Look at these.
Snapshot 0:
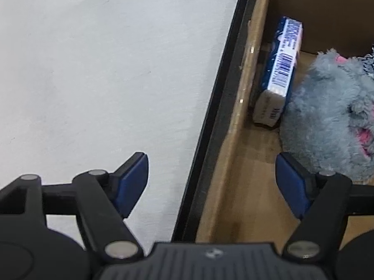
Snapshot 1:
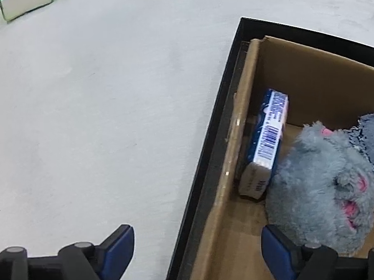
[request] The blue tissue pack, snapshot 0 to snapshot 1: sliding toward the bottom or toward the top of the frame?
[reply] Toward the bottom
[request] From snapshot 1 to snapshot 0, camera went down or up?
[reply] Down
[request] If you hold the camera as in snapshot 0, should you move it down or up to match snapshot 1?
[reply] Up
